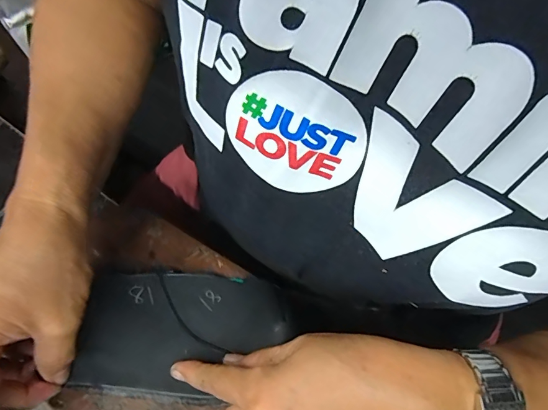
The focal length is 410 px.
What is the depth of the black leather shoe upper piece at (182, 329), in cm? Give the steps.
Edge pixels: (82, 321), (295, 336)
Actual span ≈ 14.2 cm
Span in the image = √((295 - 82)² + (336 - 321)²) = 214 px
Distance = focal length × actual span / span in the image = 410 × 14.2 / 214 = 27.2 cm
